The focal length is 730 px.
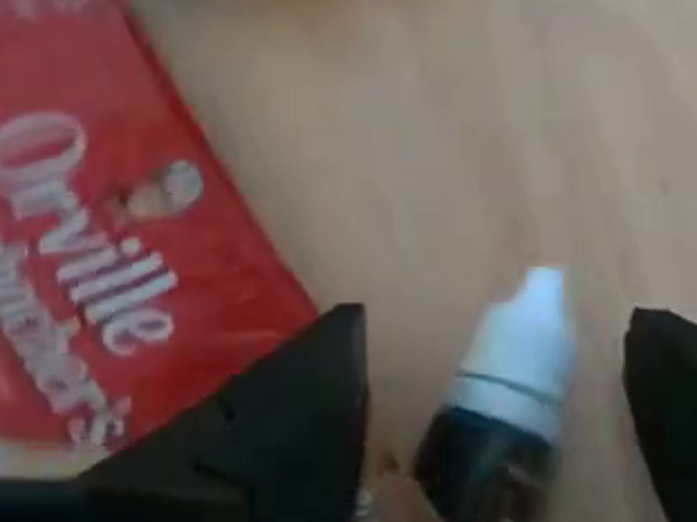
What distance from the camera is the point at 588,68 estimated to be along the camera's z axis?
13.3cm

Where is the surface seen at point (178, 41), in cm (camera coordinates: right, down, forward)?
(-3.7, -4.9, 16.1)

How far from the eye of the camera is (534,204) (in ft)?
0.41

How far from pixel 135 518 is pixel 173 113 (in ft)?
0.29

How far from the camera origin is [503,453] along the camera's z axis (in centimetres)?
9.9

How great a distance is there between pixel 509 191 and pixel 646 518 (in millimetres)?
57

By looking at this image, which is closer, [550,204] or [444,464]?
[444,464]

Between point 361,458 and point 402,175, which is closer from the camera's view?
point 361,458

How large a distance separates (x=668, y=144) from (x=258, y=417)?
0.297ft

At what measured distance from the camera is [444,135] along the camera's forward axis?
135 millimetres

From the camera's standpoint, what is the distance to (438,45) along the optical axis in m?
0.14

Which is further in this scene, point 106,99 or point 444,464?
point 106,99

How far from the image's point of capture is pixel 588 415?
11.0cm

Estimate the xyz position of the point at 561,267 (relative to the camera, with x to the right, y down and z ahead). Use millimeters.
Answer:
(36, 1, 120)

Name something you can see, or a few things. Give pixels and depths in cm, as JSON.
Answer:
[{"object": "white cap", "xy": [500, 388], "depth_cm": 10.5}]

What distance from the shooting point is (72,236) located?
113mm

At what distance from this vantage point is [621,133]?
12.6 cm

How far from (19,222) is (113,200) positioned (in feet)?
0.05
